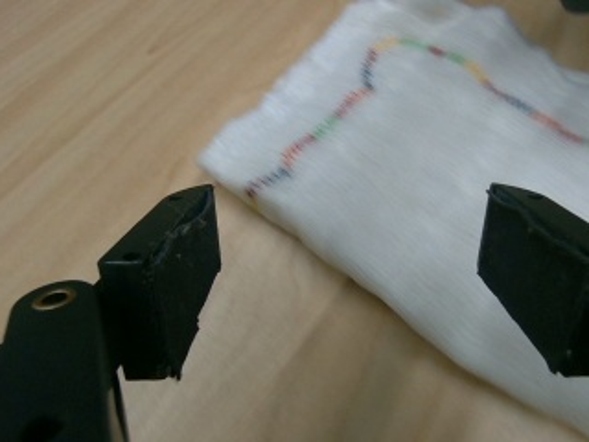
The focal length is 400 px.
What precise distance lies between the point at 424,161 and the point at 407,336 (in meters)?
0.071

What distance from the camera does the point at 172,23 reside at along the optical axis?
0.223m

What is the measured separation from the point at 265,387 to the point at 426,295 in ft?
0.207

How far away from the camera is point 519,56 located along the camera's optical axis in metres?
0.169

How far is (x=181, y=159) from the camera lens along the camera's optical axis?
0.181 metres

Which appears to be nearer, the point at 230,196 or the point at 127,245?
the point at 127,245

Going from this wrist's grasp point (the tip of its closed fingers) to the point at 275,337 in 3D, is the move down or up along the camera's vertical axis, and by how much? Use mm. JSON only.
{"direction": "down", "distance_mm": 39}

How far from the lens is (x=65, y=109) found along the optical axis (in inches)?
8.08

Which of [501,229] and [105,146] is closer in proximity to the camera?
[501,229]

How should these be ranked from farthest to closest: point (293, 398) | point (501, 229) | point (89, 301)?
1. point (293, 398)
2. point (501, 229)
3. point (89, 301)

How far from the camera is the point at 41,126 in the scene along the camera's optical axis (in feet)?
0.664

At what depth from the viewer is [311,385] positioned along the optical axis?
132mm

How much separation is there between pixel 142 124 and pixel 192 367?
115 millimetres

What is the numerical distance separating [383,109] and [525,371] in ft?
0.377

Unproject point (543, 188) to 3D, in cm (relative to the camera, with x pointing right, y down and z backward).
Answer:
(9.7, -1.2, -14.7)

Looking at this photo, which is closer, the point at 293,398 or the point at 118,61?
the point at 293,398

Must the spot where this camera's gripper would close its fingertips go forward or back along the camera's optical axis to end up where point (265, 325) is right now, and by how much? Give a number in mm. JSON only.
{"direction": "forward", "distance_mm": 33}

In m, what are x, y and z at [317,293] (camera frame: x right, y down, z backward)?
(0.009, 0.026, -0.145)

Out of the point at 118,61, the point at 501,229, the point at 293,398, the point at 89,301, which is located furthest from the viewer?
the point at 118,61

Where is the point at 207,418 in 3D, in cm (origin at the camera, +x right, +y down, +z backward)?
(-2.8, 6.5, -13.3)

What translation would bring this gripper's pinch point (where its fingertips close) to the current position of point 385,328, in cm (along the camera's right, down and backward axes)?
(1.3, 3.5, -2.5)

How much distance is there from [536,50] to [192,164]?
0.161 meters

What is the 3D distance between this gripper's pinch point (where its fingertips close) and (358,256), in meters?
0.038

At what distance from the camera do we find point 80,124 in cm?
19.9

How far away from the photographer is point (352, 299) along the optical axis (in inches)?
5.60

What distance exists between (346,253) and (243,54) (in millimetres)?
121

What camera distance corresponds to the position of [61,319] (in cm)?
6.5
